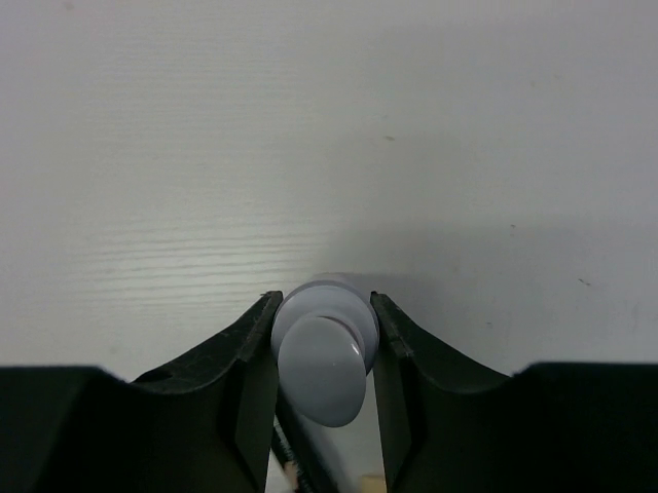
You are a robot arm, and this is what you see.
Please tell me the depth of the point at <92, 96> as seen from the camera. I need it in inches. 7.8
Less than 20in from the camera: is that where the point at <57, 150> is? Yes
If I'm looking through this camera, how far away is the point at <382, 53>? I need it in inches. 7.9
